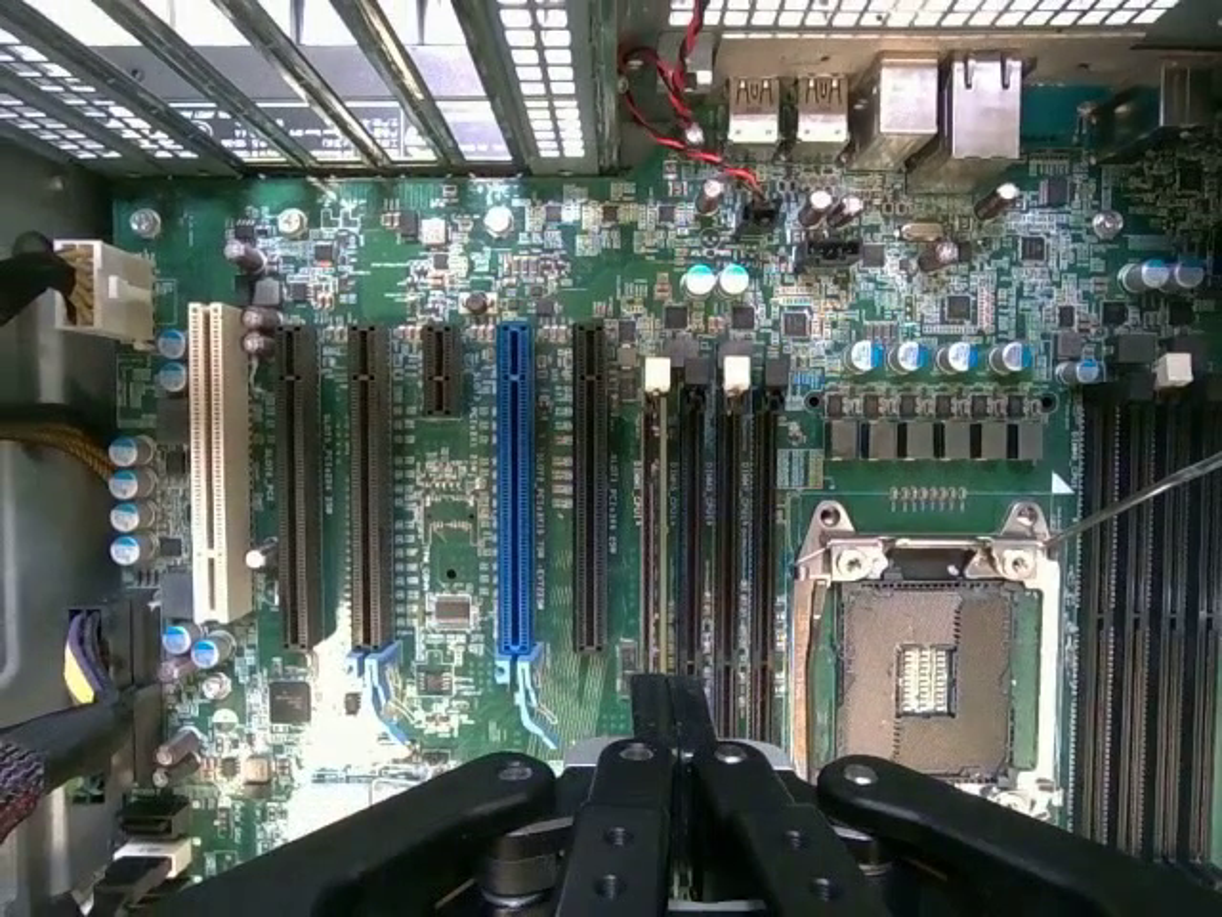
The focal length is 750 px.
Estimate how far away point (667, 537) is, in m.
0.213
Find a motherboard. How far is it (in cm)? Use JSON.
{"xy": [442, 251], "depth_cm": 21.1}
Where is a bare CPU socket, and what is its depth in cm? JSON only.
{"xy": [927, 660], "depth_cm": 21.2}
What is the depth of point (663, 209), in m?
0.209
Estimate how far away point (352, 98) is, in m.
0.166
